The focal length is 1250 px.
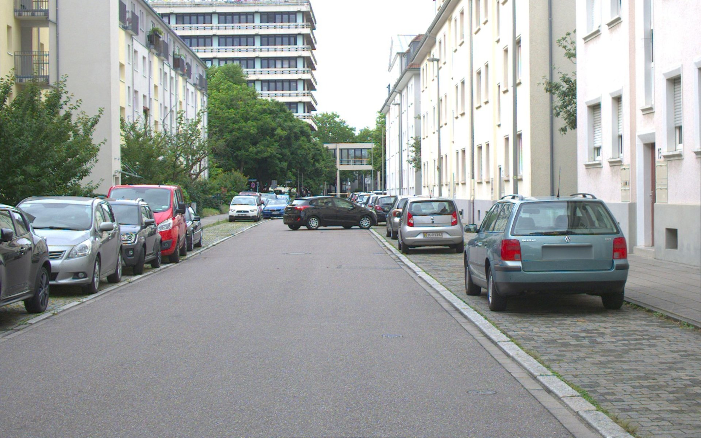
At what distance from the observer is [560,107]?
3823 centimetres

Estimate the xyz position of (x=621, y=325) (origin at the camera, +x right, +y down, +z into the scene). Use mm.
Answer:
(3119, 1249, 14246)

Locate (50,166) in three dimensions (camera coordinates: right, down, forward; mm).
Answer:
(-9010, -1437, 37850)

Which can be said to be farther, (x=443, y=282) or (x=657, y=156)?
(x=657, y=156)

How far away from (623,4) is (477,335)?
16382mm

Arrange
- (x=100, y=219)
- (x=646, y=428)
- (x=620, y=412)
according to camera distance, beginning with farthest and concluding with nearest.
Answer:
1. (x=100, y=219)
2. (x=620, y=412)
3. (x=646, y=428)

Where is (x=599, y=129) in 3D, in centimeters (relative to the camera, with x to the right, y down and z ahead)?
(618, -207, 3073)

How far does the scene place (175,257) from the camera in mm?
32676

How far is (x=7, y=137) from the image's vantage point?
37337 mm

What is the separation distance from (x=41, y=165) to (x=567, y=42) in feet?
53.8

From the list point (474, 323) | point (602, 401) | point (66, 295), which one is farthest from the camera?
point (66, 295)

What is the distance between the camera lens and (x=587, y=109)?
3173 centimetres

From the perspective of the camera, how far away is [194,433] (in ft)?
26.5

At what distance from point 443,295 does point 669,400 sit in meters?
9.91

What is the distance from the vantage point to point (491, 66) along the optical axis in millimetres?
50712

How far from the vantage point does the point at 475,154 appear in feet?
185

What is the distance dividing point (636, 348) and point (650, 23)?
584 inches

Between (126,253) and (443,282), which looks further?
(126,253)

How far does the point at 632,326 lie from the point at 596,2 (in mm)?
18050

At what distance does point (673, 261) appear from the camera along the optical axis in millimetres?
23426

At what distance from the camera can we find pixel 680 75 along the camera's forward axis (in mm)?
23254

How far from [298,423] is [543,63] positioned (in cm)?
3110
